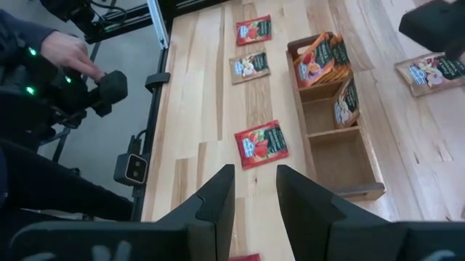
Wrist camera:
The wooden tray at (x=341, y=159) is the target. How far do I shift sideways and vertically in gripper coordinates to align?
14.0 centimeters right; 9.5 centimeters down
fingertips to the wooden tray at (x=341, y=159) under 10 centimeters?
no
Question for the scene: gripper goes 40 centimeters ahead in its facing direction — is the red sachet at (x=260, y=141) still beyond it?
no
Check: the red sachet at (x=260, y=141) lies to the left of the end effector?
no
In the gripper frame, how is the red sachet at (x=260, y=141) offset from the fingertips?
3.3 centimeters right; 9.2 centimeters down; 25.4 centimeters forward
